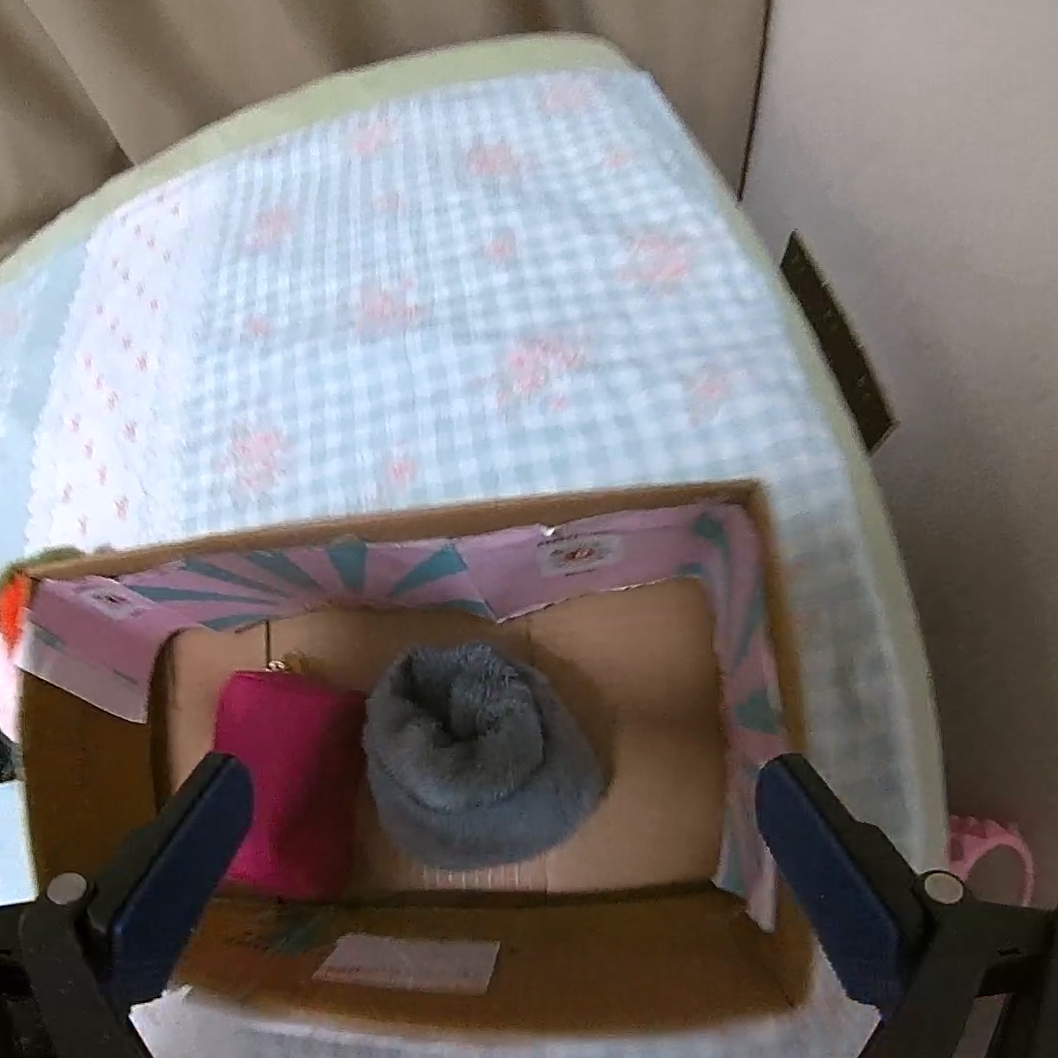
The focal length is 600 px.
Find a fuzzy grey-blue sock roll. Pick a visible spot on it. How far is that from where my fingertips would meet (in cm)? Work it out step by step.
Where the fingertips would meet: pixel (506, 755), depth ≈ 12.9 cm
Fuzzy grey-blue sock roll: pixel (482, 762), depth ≈ 18.3 cm
Ahead = object depth - fingertip depth = 18.3 - 12.9 = 5.4 cm
Right of the fingertips ≈ -0.7 cm
Down from the fingertips ≈ 1.7 cm
Straight-line distance = sqrt(ahead^2 + right^2 + down^2) = sqrt(5.4^2 + (-0.7)^2 + 1.7^2) = 5.7 cm
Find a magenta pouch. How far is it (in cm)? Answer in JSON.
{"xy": [293, 781], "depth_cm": 22.2}
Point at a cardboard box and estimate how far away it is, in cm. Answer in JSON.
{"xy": [501, 989], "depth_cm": 16.3}
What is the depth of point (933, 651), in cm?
42.6
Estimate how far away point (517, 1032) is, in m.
0.138
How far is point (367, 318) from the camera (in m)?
0.315
